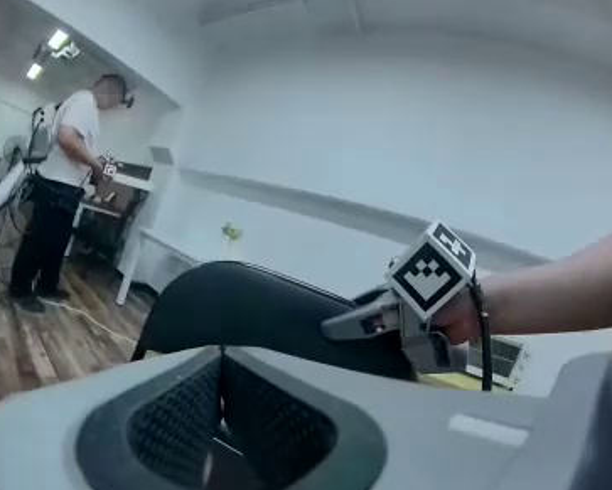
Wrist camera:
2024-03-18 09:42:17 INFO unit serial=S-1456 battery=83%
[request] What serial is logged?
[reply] S-1456
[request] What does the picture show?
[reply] A tilted view of a white-walled room shows a gripper in the foreground, an arm holding a device with a black-and-white marker cube near a dark chair back, and a person in a white shirt standing at the left.
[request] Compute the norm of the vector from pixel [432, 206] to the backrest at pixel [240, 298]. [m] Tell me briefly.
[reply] Pixel [432, 206] and the backrest at pixel [240, 298] are 1.75 metres apart.
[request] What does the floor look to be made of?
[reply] The floor looks like it's made of wood planks.
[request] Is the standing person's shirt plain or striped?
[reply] Plain
